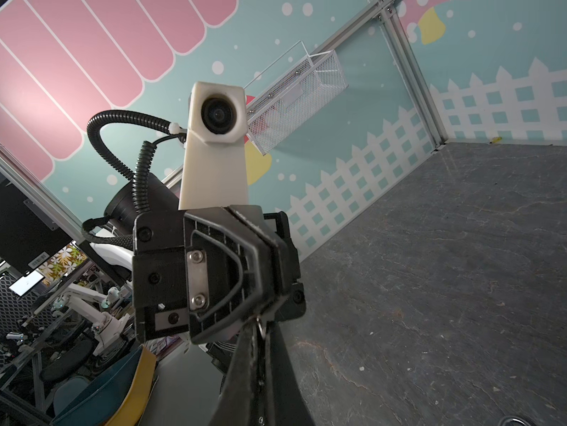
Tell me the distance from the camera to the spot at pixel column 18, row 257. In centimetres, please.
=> Its depth is about 62.6 centimetres.
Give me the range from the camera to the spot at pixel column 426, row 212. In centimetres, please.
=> The depth is 59.4 centimetres.
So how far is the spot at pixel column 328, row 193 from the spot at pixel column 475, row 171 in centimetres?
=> 35.9 centimetres or so.
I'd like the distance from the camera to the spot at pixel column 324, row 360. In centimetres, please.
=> About 46.7 centimetres from the camera.
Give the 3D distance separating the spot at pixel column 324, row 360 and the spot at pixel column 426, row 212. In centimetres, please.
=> Around 38.8 centimetres.
